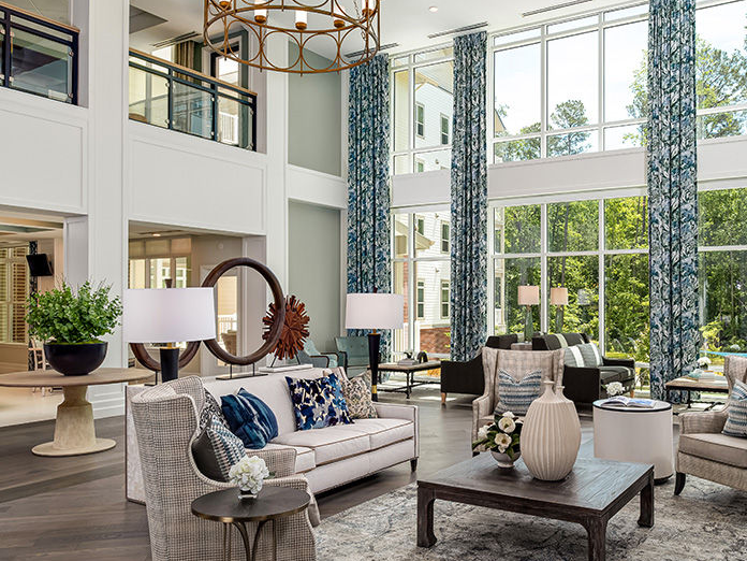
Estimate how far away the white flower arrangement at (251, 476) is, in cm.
290.8
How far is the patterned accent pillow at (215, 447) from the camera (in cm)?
319.1
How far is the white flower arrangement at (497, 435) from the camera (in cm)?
400.0
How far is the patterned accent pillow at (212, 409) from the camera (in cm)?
366.0
